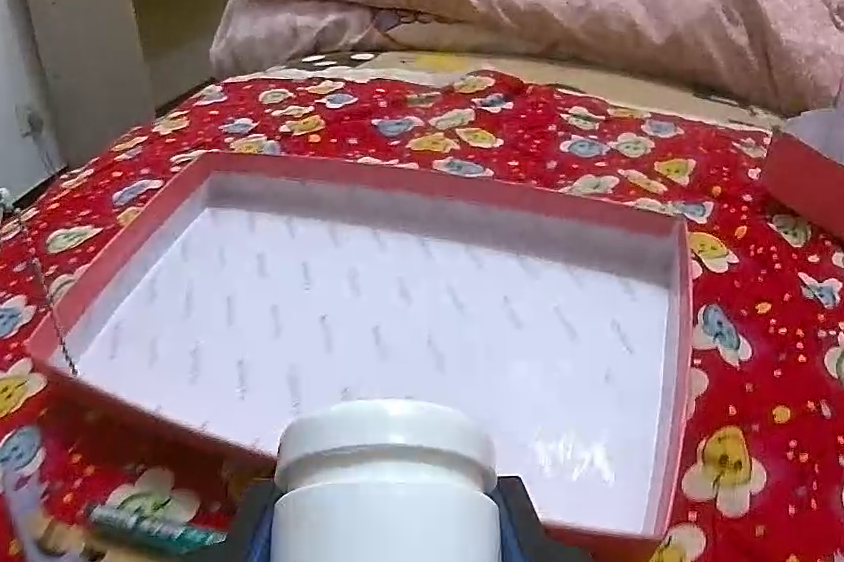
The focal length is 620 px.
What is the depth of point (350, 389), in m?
0.267
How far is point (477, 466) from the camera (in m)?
0.104
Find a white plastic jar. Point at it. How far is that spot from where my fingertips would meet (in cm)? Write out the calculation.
Where the fingertips would meet: pixel (394, 507), depth: about 12.9 cm
White plastic jar: pixel (386, 520), depth: about 9.2 cm
Ahead = object depth - fingertip depth = 9.2 - 12.9 = -3.7 cm
Right of the fingertips: about -0.2 cm
Down from the fingertips: about -0.8 cm
Straight-line distance = sqrt(ahead^2 + right^2 + down^2) = sqrt((-3.7)^2 + (-0.2)^2 + (-0.8)^2) = 3.8 cm
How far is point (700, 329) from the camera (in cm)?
26.4
